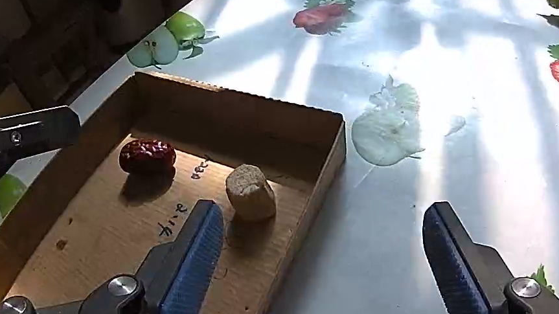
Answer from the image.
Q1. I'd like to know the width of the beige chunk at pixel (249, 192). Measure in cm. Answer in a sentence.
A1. In reality, the beige chunk at pixel (249, 192) is 2.6 cm wide.

